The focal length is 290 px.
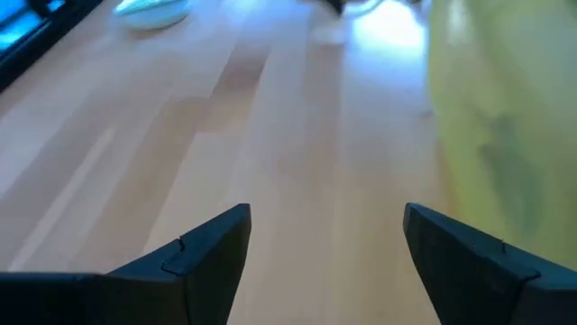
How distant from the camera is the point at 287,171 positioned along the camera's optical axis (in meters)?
0.26

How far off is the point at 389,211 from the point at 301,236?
0.244ft

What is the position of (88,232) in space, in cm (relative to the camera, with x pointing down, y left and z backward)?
(5.3, 16.0, -22.8)

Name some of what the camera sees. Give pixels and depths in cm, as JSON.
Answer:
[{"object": "lid", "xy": [496, 135], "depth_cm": 28.2}]

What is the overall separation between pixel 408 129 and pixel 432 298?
0.756 feet

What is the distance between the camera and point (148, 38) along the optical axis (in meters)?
0.40

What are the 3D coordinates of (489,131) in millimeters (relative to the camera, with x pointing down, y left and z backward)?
(-34, -197, -286)

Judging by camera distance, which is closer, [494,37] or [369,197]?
[369,197]

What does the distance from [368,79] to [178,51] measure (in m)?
0.25

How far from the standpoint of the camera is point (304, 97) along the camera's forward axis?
12.65 inches

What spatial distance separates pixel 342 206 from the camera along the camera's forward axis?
9.47 inches

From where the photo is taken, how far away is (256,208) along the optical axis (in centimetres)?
24.0

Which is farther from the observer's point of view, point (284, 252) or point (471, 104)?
point (471, 104)

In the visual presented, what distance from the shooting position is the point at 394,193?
0.811ft

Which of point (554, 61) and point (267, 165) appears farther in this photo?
point (554, 61)

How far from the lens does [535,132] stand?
282mm

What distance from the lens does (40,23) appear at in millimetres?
393

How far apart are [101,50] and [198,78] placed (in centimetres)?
15.6
